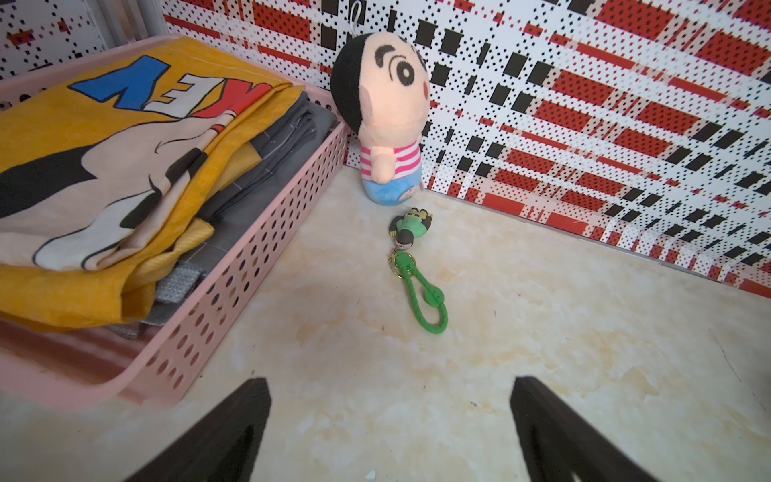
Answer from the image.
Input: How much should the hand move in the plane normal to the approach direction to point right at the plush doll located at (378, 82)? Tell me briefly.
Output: Shift 1.0 cm left and 9.5 cm up.
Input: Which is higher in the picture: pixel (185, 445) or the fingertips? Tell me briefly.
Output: In the picture, the fingertips appear higher than pixel (185, 445).
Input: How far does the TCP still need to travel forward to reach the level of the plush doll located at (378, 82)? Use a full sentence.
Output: The forward offset of the plush doll located at (378, 82) from the gripper's fingertips along the gripper's axis is 21.9 cm.
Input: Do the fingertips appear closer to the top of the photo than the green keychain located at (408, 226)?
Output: No.
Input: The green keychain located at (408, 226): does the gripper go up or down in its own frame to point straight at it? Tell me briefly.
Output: Move the gripper down.
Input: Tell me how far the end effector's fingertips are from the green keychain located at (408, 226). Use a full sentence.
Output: From the fingertips, the distance to the green keychain comes to 23.8 cm.
